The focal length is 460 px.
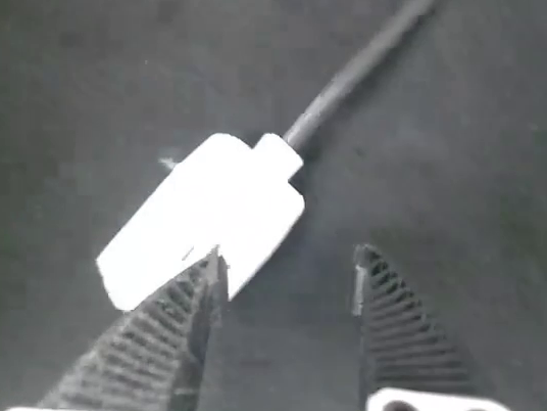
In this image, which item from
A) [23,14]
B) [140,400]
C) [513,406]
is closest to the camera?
[140,400]

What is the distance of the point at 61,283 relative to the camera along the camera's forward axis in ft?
0.445

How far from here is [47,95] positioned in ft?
0.420

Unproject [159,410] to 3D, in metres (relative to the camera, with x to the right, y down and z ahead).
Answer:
(-0.019, 0.035, 0.079)

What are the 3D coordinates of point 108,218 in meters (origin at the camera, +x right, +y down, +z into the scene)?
(-0.048, 0.004, 0.133)

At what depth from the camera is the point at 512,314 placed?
0.141 meters

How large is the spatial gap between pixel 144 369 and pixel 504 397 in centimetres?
11.5

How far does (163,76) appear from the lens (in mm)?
128

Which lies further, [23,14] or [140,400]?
[23,14]

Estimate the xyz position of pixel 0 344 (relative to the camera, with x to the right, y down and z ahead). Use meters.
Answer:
(-0.081, 0.041, 0.137)

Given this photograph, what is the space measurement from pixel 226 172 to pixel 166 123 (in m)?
0.022

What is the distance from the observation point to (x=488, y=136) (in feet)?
0.437

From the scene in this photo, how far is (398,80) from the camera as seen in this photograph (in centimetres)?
13.0

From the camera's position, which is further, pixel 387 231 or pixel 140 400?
pixel 387 231

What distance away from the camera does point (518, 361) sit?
14.3 centimetres

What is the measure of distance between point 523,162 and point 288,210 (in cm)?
6.9

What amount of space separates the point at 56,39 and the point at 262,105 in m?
0.059

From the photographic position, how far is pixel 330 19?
128 mm

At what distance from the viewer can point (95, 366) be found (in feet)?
0.288

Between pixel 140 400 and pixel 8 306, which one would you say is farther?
pixel 8 306

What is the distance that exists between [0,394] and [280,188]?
105 mm

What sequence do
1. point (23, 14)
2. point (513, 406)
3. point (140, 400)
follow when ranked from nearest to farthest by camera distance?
1. point (140, 400)
2. point (23, 14)
3. point (513, 406)

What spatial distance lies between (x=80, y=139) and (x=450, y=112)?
10.5 centimetres
